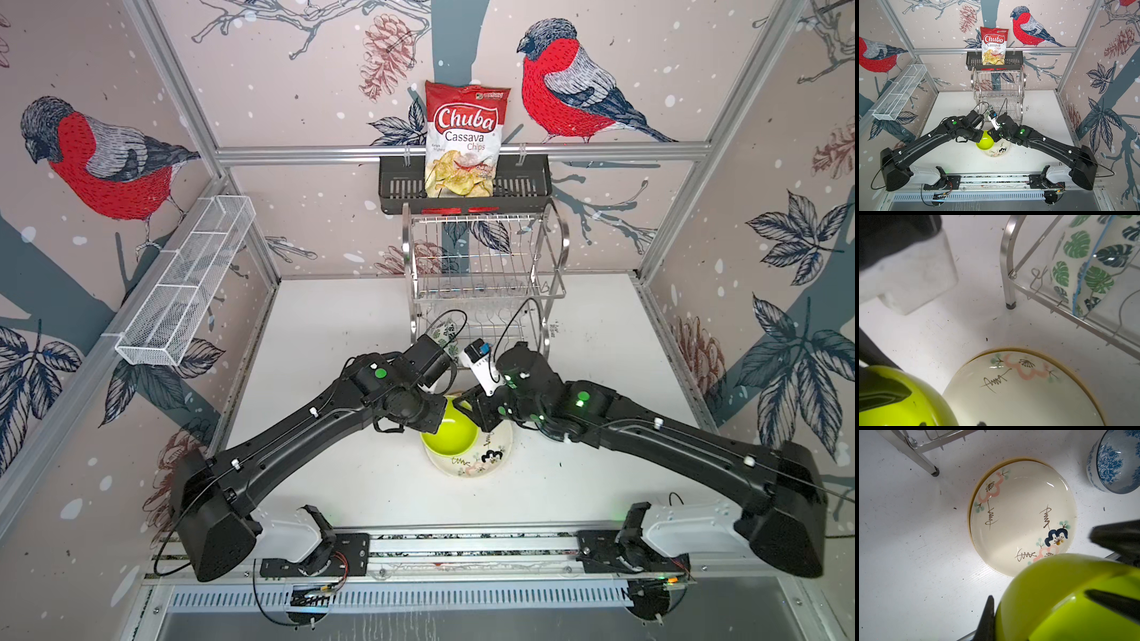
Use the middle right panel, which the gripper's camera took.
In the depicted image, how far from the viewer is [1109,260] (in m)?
0.28

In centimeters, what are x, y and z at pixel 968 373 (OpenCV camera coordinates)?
(-4.7, 7.3, 26.1)

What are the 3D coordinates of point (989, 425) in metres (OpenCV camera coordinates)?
(-0.015, 0.132, 0.243)

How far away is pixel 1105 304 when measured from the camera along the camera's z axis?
0.32m

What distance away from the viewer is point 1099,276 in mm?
278

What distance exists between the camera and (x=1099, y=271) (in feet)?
0.91

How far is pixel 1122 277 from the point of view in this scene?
332 mm

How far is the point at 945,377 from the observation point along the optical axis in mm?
296

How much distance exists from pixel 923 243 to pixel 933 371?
0.29 m

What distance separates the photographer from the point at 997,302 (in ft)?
1.11

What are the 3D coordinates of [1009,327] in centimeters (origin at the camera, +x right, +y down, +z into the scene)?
(1.2, 1.2, 31.9)

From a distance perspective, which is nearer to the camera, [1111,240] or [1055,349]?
[1111,240]

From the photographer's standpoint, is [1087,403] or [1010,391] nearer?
[1087,403]

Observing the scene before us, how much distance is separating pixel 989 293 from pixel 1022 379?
160 millimetres

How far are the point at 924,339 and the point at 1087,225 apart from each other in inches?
11.10

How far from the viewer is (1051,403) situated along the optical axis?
0.24m

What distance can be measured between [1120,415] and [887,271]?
304 mm

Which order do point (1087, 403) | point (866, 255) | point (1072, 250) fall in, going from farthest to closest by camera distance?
point (1087, 403) → point (1072, 250) → point (866, 255)

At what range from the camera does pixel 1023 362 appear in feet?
0.85

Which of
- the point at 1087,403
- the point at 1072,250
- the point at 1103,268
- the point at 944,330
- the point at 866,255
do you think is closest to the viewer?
the point at 866,255

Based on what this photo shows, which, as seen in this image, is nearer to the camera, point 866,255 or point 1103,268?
point 866,255

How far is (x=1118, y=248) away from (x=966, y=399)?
0.868ft

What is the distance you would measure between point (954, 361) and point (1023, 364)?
4.61 inches
